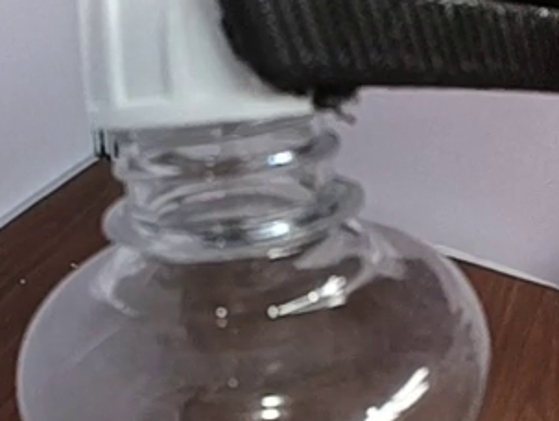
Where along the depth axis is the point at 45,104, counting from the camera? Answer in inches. 29.9 inches
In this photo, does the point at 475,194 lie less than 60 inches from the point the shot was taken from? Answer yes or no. Yes
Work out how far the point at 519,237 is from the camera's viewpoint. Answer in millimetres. 719 millimetres
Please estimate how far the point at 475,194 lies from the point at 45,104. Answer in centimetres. 55.1 centimetres
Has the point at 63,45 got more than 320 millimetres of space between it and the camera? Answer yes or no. Yes
